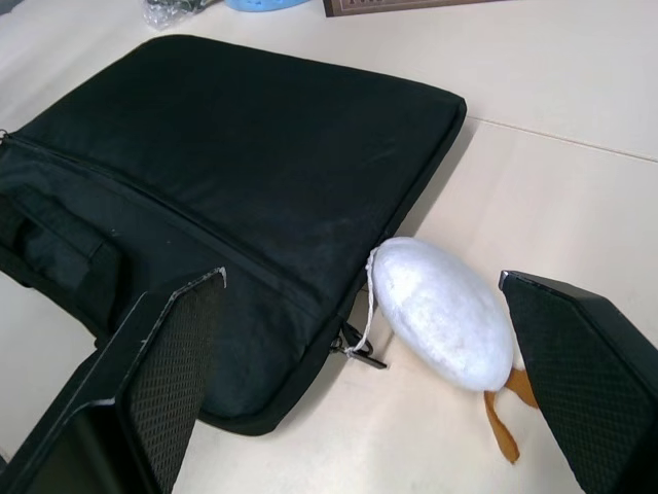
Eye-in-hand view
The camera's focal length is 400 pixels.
Work out how far the spot at (557, 141) is from the spot at (246, 16). Answer in mm.
=> 389 millimetres
What is the distance between the camera and the spot at (148, 477)? Answer in mm.
=> 62 millimetres
Would the spot at (175, 32) be farther from the viewpoint than the spot at (246, 282)? (yes/no)
=> Yes
The spot at (246, 16): how much farther than the spot at (313, 347)? Answer in mm.
=> 282 millimetres
How far is the spot at (557, 141) from where the picture was taken? Answer in mm.
=> 286 millimetres
Range to the spot at (60, 119)? Answer in mm.
=> 368 millimetres
